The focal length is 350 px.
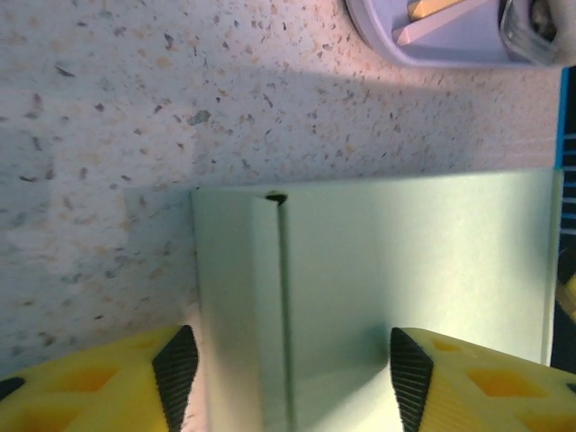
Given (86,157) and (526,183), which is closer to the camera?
(86,157)

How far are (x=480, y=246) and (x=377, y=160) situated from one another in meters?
0.056

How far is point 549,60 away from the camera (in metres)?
0.262

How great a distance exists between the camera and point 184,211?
0.099 meters

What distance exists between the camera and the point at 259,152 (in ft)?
0.373

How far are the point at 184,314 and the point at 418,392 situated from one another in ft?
0.211

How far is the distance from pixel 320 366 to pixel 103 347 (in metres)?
0.048

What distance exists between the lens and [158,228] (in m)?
0.094

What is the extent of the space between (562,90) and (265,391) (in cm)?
46.9

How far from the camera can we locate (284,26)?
0.116 metres

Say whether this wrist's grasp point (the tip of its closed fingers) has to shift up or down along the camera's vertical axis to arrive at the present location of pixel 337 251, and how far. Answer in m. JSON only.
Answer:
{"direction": "up", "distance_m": 0.026}

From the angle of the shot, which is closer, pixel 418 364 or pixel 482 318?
pixel 418 364

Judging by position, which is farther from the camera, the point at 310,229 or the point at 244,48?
the point at 244,48

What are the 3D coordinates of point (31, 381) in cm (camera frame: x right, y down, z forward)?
(-4.5, 2.9, 6.1)

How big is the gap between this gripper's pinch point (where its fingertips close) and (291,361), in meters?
0.017

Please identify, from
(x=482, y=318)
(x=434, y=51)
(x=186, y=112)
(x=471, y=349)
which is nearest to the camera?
(x=471, y=349)

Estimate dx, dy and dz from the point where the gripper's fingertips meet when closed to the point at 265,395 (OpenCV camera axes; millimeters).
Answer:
(-6, 4, -19)

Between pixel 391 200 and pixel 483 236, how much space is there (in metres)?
0.051

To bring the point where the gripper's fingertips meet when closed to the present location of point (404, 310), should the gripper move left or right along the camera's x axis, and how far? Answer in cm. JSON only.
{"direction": "right", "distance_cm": 3.2}

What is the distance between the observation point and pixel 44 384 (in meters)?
0.061

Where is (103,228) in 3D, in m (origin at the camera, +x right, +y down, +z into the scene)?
(-0.045, 0.003, 0.085)

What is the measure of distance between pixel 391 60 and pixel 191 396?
0.474 ft

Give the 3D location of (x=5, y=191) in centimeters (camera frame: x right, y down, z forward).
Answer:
(-5.9, -0.5, 7.2)

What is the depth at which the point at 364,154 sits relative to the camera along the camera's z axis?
5.90 inches

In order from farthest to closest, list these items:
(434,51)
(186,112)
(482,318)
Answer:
1. (434,51)
2. (482,318)
3. (186,112)

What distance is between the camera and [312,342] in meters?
0.079

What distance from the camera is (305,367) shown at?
0.078 meters
